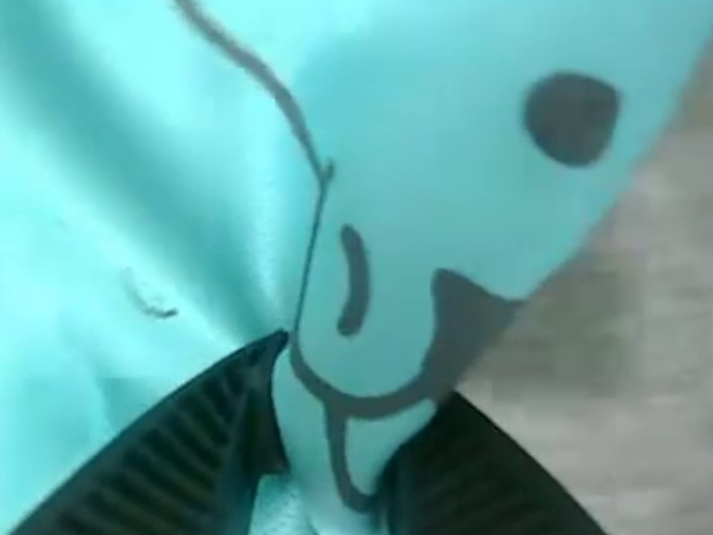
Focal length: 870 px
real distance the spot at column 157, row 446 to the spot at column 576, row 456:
5 inches
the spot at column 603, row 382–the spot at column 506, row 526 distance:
4 inches
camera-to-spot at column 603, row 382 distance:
7 inches
